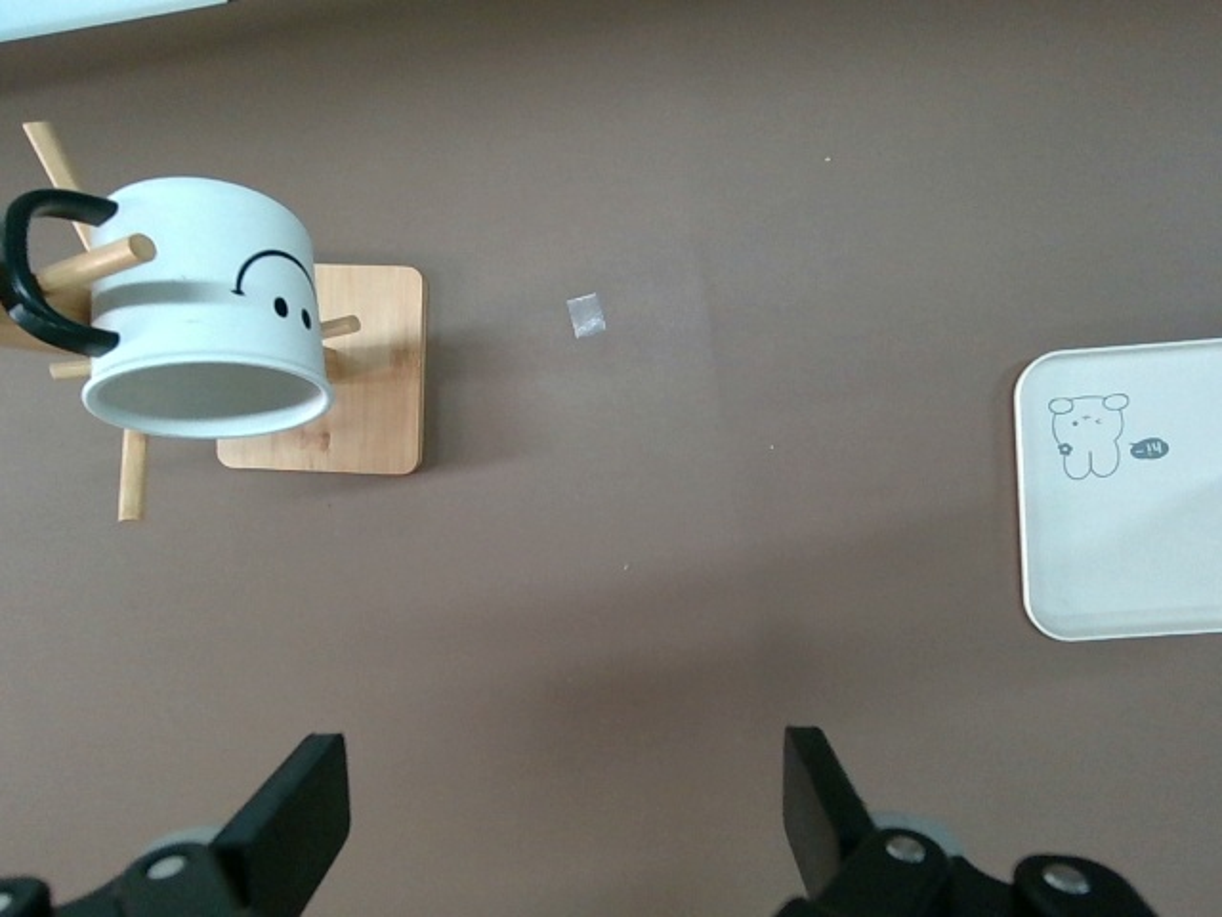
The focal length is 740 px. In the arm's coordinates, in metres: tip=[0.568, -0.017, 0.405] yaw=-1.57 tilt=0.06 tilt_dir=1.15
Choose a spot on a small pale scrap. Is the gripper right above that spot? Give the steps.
Small pale scrap: pixel (583, 310)
Going straight down, the gripper lands at: (633, 512)
Offset right in the picture ~ -0.035 m
Offset up in the picture ~ 0.156 m
Picture right, in the arm's axes = (cos(yaw), sin(yaw)) = (cos(-1.57), sin(-1.57)) = (0.001, -1.000)
Picture up, in the arm's axes = (-sin(yaw), cos(yaw)) = (1.000, 0.001)
Move = offset right * picture right + offset up * picture up = -0.035 * (0.001, -1.000) + 0.156 * (1.000, 0.001) = (0.156, 0.035) m
Target = tip + move = (0.568, -0.017) + (0.156, 0.035) = (0.724, 0.018) m
Distance to move = sqrt(0.156**2 + 0.035**2) = 0.160 m
Lined up (within 0.02 m)? 0.160 >= 0.02, so no
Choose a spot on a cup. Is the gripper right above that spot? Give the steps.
Cup: pixel (201, 342)
Going straight down, the gripper lands at: (633, 512)
Offset right in the picture ~ -0.155 m
Offset up in the picture ~ 0.105 m
Picture right, in the arm's axes = (cos(yaw), sin(yaw)) = (cos(-1.57), sin(-1.57)) = (0.001, -1.000)
Picture up, in the arm's axes = (-sin(yaw), cos(yaw)) = (1.000, 0.001)
Move = offset right * picture right + offset up * picture up = -0.155 * (0.001, -1.000) + 0.105 * (1.000, 0.001) = (0.105, 0.155) m
Target = tip + move = (0.568, -0.017) + (0.105, 0.155) = (0.673, 0.138) m
Distance to move = sqrt(0.105**2 + 0.155**2) = 0.187 m
Lined up (within 0.02 m)? 0.187 >= 0.02, so no
